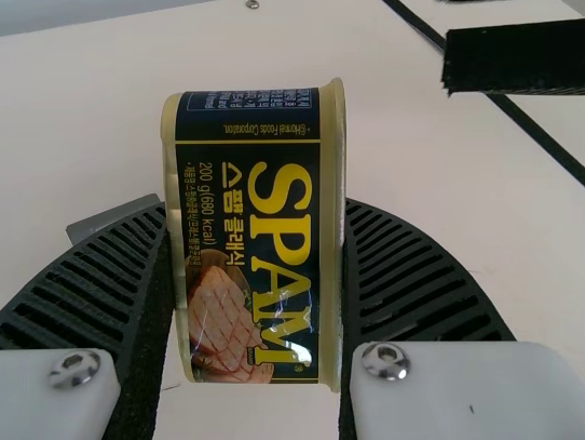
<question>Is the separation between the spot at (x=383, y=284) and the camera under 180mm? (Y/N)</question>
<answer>Y</answer>
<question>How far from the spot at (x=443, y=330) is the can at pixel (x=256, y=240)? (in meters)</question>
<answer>0.051m</answer>
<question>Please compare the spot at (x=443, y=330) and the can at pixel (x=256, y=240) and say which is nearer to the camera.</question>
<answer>the spot at (x=443, y=330)</answer>
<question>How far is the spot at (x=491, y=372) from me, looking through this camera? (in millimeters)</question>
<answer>66mm</answer>
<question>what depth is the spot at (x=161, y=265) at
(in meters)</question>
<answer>0.106m</answer>
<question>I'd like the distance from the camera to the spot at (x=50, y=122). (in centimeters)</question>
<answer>30.4cm</answer>
